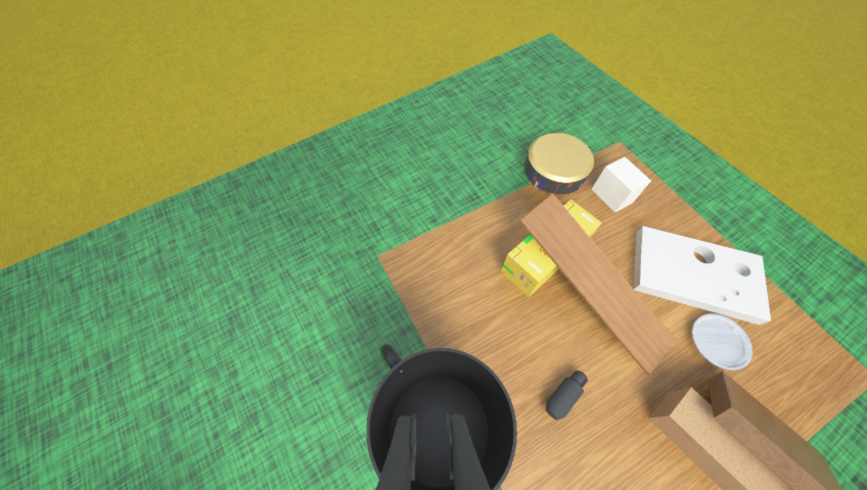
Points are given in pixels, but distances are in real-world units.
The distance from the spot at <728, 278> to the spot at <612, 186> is 6.3 in.
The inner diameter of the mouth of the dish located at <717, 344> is 2.1 in.
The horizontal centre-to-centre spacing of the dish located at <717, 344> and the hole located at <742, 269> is 3.7 in.
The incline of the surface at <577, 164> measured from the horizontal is 0°.
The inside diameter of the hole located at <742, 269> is 0.7 in.
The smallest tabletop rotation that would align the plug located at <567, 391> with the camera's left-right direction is 45°.
